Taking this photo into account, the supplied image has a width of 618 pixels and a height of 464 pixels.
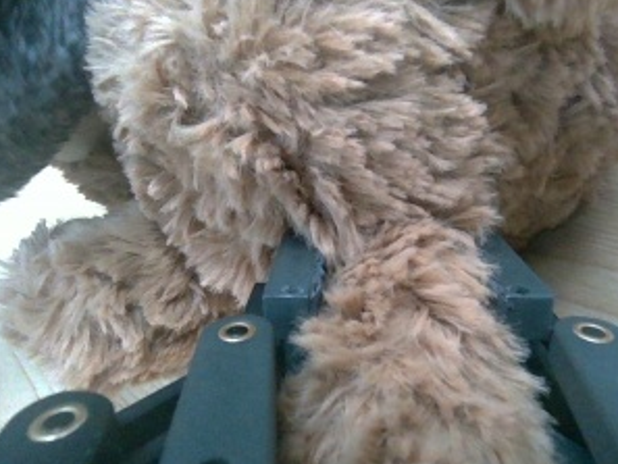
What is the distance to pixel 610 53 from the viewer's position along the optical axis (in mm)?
81

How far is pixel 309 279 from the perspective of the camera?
0.253 feet

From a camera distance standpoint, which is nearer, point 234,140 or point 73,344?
point 234,140

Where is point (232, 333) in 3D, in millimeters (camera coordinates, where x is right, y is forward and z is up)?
(-12, 74, -16)

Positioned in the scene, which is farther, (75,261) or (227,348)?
(75,261)

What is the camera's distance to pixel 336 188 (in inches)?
3.09

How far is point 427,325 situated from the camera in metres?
0.068

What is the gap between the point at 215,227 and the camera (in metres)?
0.092

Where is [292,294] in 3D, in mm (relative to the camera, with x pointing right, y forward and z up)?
(-3, 75, -10)

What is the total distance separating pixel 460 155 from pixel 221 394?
5.5cm

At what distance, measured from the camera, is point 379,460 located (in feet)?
0.188

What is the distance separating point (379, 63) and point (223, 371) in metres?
0.052

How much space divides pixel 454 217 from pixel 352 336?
0.029 meters

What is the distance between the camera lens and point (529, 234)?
10.6 cm

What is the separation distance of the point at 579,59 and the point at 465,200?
0.111 feet

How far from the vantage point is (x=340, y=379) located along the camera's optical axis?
6.6 cm

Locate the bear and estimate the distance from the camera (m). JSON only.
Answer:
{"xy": [408, 367], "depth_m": 0.063}

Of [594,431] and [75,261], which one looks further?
[75,261]
